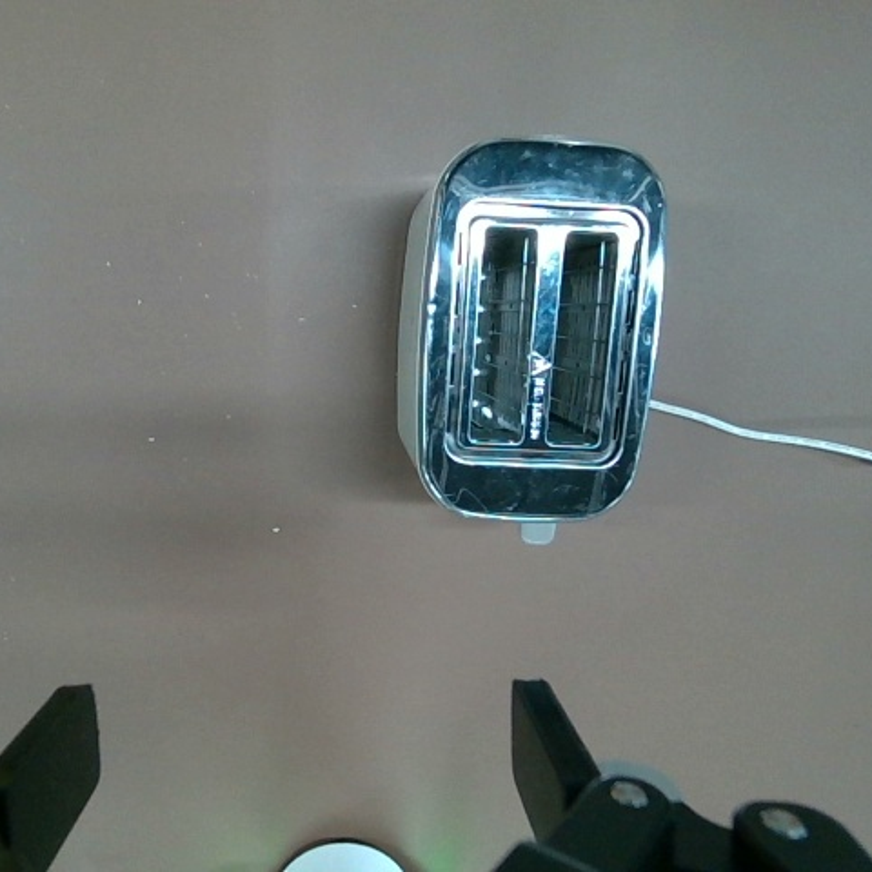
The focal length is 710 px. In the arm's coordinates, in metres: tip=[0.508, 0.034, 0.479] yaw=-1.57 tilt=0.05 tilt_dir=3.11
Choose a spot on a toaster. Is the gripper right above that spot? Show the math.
Toaster: pixel (538, 355)
Going straight down, the gripper lands at: (334, 416)
Offset right in the image ≈ 0.136 m
Offset up in the image ≈ 0.063 m
Image right, in the arm's axes = (cos(yaw), sin(yaw)) = (cos(-1.57), sin(-1.57)) = (0.001, -1.000)
Image up, in the arm's axes = (-sin(yaw), cos(yaw)) = (1.000, 0.001)
Move = offset right × image right + offset up × image up = 0.136 × (0.001, -1.000) + 0.063 × (1.000, 0.001) = (0.063, -0.136) m
Goal = tip + move = (0.508, 0.034) + (0.063, -0.136) = (0.571, -0.102) m
Distance to move = √(0.063² + (-0.136)²) = 0.150 m
Lined up (within 0.02 m)? 0.150 ≥ 0.02, so no
